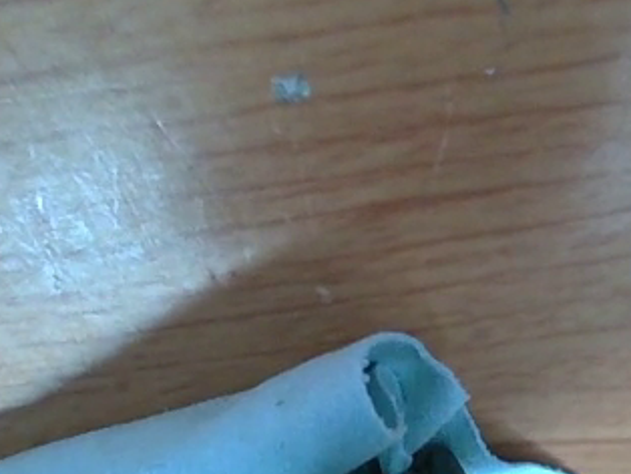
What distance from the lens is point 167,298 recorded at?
8.3 cm

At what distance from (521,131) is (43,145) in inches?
1.68

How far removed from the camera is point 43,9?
64mm

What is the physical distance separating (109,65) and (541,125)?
0.122ft

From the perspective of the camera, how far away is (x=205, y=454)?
8.9 cm

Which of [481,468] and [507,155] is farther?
[481,468]

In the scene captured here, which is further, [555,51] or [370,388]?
[370,388]

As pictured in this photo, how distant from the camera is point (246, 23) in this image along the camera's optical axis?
0.209 ft

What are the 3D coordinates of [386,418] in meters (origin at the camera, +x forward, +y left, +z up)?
(0.086, -0.008, -0.020)

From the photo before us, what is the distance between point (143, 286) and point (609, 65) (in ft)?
0.16

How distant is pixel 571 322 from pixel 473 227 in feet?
0.06

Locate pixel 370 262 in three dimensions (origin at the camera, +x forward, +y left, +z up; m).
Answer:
(0.078, -0.006, -0.002)

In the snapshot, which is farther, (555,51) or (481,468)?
(481,468)

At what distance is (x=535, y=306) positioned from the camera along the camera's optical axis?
8.0cm

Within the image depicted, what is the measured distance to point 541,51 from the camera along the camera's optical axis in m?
0.06

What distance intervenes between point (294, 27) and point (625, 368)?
5.2 cm

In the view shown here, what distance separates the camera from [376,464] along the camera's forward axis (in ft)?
0.28

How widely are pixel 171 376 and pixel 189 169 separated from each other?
0.03m

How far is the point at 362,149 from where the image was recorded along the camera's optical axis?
70 mm

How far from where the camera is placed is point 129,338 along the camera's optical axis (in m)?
0.09

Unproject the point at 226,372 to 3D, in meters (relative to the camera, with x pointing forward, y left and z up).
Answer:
(0.089, 0.010, -0.015)
